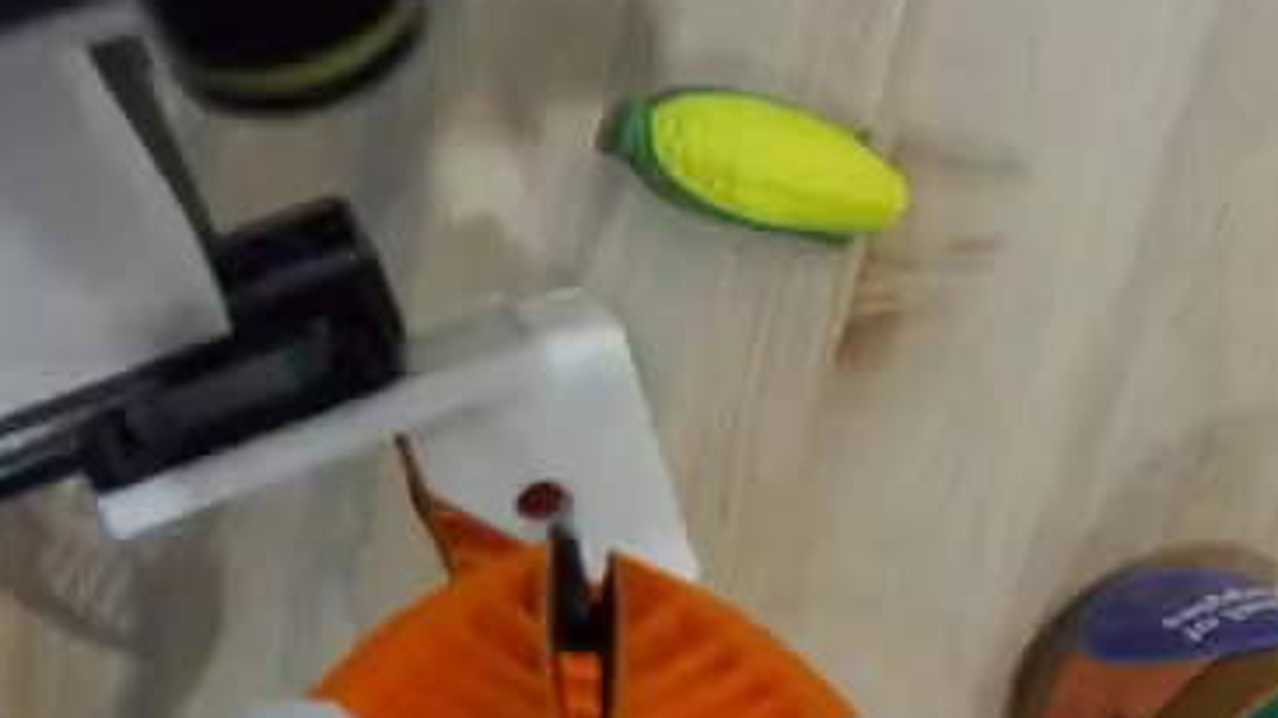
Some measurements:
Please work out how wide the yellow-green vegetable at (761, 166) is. Approximately 3.5cm.
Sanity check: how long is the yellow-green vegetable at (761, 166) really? Approximately 9.2cm.
